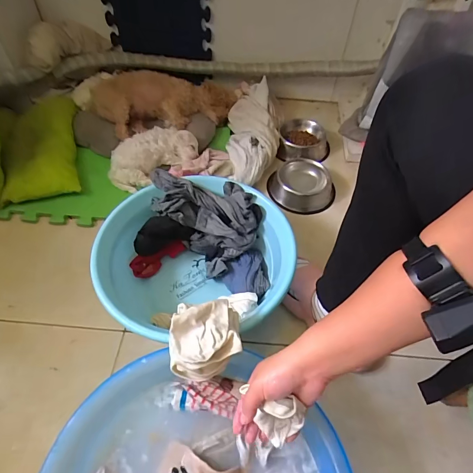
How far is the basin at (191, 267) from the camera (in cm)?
62.6
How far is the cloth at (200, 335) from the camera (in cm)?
43.6
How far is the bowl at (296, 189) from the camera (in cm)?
83.8
